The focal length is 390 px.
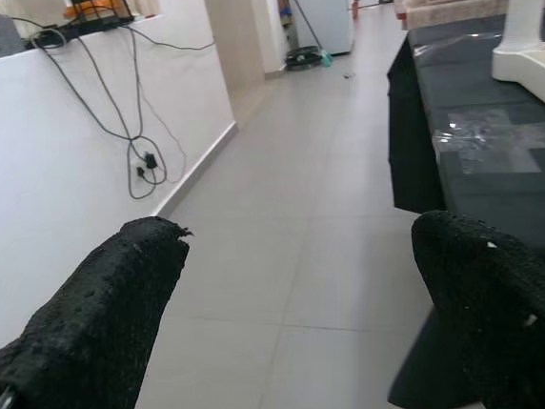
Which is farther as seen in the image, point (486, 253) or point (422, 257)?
point (422, 257)

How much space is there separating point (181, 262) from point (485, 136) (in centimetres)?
49.6

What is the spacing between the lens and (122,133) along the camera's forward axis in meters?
1.394

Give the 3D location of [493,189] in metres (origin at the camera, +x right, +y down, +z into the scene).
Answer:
(0.224, -0.016, 0.392)

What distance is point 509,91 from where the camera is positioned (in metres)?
0.625

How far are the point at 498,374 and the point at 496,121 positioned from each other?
21.60 inches

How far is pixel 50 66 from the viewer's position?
1.087 metres

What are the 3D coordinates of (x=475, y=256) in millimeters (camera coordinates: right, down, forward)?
(40, 10, 76)

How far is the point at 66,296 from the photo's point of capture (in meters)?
0.065

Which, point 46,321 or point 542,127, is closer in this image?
point 46,321

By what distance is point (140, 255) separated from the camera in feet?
0.259

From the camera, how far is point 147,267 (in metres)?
0.080

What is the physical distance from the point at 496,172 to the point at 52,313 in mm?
455

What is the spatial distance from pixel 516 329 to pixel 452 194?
0.362 metres

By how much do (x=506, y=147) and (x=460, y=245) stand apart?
1.498 ft

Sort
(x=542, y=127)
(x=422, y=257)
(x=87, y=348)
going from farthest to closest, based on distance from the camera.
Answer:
(x=542, y=127), (x=422, y=257), (x=87, y=348)

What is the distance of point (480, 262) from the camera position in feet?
0.244

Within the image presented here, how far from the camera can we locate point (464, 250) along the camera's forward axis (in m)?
0.079

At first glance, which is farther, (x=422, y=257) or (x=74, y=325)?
(x=422, y=257)

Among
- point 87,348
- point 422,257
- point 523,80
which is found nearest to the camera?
point 87,348

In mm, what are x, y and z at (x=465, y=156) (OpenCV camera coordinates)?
(227, -56, 455)

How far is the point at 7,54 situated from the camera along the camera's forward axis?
40.07 inches

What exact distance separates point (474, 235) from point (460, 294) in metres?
0.012
